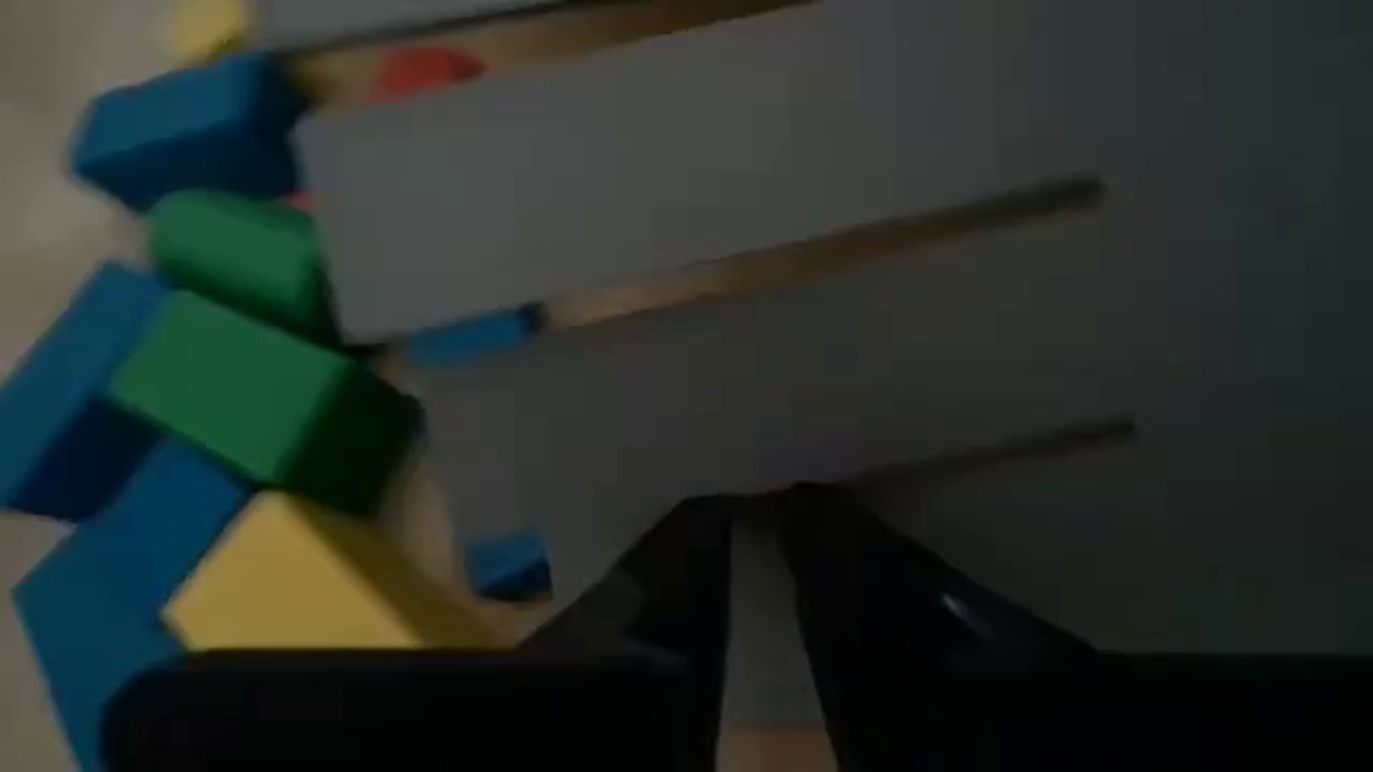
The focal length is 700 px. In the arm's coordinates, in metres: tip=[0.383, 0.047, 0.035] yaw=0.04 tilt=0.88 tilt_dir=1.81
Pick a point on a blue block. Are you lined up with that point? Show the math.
Blue block: at (179, 131)
Going straight down, the gripper lands at: (758, 505)
Error right in the image ≈ -0.166 m
Error up in the image ≈ 0.128 m
Image right, in the arm's axes = (cos(yaw), sin(yaw)) = (cos(0.04), sin(0.04)) = (0.999, 0.040)
Image up, in the arm's axes = (-sin(yaw), cos(yaw)) = (-0.040, 0.999)
Move = error right · image right + error up · image up = -0.166 · (0.999, 0.040) + 0.128 · (-0.040, 0.999) = (-0.171, 0.121) m
Goal = tip + move = (0.383, 0.047) + (-0.171, 0.121) = (0.212, 0.168) m
Length of the move = √((-0.171)² + 0.121²) = 0.209 m
Lined up (within 0.02 m)? 0.209 ≥ 0.02, so no
